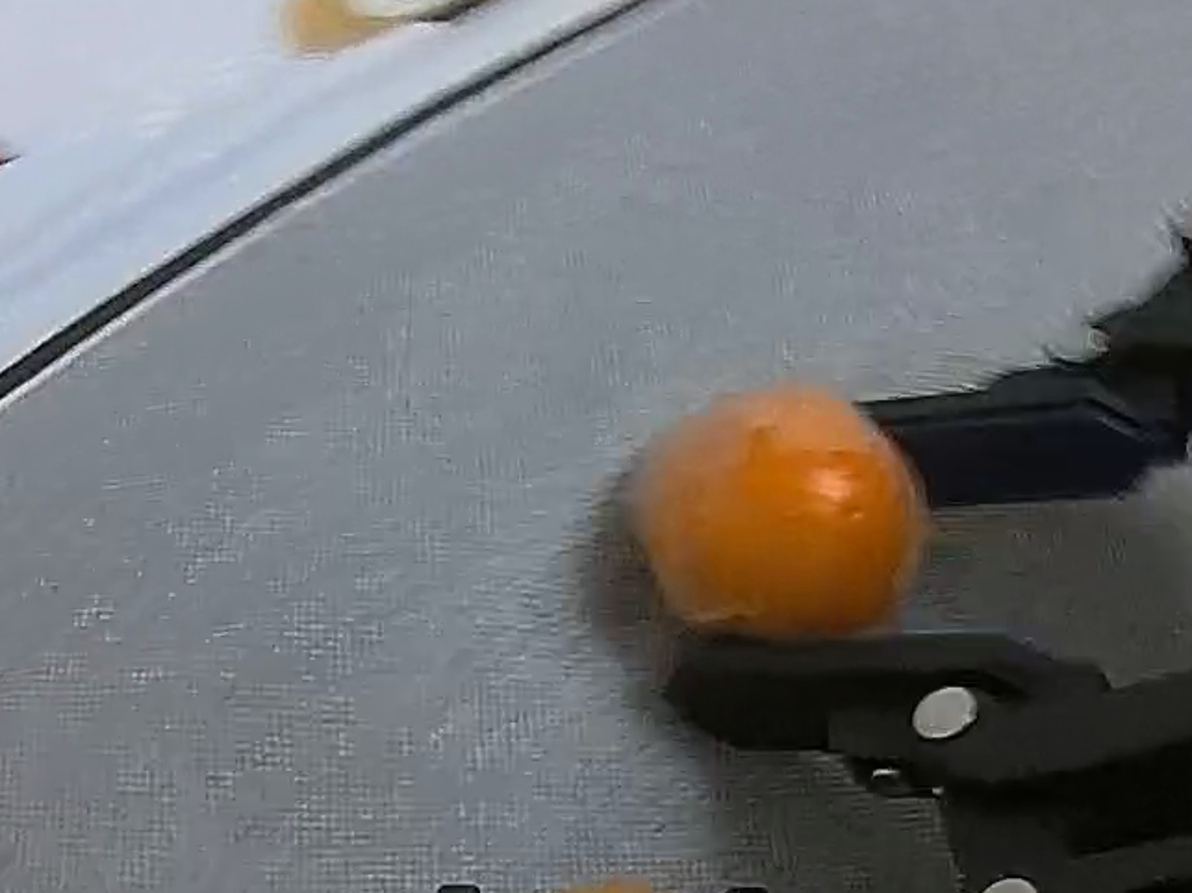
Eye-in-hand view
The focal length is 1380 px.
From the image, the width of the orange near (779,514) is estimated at 38mm.
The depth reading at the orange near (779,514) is 164mm.
